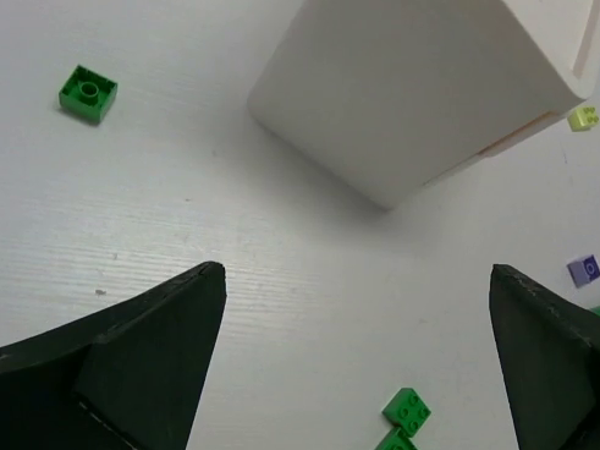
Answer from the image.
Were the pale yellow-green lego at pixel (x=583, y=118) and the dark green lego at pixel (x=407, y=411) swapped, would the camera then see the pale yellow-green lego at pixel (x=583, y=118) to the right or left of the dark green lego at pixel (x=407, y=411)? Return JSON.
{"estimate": "left"}

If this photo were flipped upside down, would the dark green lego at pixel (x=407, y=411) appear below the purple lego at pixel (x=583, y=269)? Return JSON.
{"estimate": "no"}

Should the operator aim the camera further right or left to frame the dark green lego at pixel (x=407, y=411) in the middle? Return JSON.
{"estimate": "right"}

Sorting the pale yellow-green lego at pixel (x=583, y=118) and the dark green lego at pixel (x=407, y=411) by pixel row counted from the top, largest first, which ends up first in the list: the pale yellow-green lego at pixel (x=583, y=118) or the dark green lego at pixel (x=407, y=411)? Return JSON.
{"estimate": "the dark green lego"}

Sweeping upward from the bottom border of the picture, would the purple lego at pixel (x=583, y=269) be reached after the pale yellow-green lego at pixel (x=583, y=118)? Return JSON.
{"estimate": "no"}

